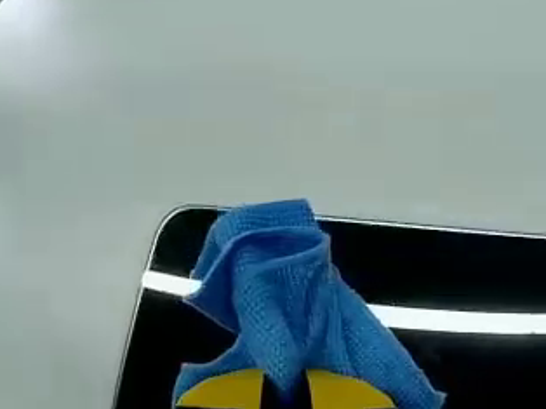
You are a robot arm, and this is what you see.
The 3D distance between the point at (x=11, y=355) and the point at (x=129, y=101) comes to 18.1 cm.
The estimated depth of the point at (x=322, y=357) from the camera is 10.2 cm.
The straight-line distance between the point at (x=479, y=94) and the point at (x=409, y=2) is 9.2 cm.
Of the point at (x=11, y=355) and the point at (x=129, y=101), the camera is farther from the point at (x=129, y=101).
Straight-line distance, the point at (x=322, y=357) to the point at (x=58, y=235): 16.9 cm.
Between the point at (x=73, y=110) and the point at (x=58, y=235), the lens is nearest to the point at (x=58, y=235).
From the lens, the point at (x=409, y=2) is about 21.0 cm away.
Seen from the camera, the point at (x=479, y=94) lies at a depth of 16.6 cm.
